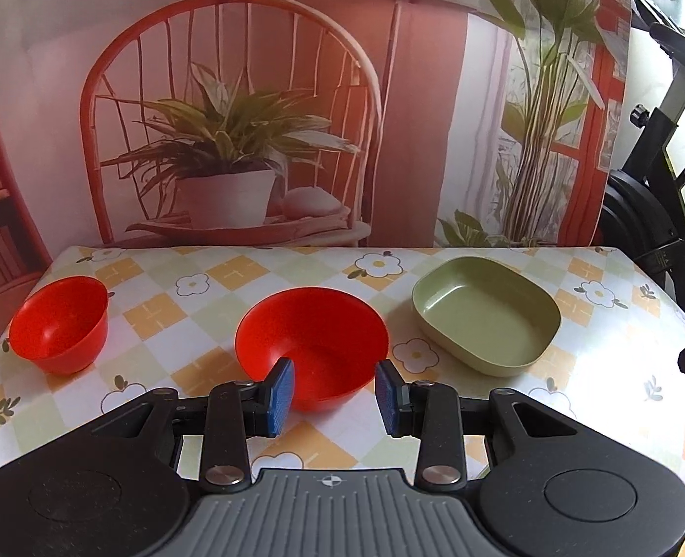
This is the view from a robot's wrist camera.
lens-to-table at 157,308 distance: 36.3 centimetres
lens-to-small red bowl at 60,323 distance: 30.4 centimetres
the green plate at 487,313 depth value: 37.9 centimetres
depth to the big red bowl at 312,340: 33.0 centimetres
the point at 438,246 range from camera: 62.9 centimetres
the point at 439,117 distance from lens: 49.3 centimetres
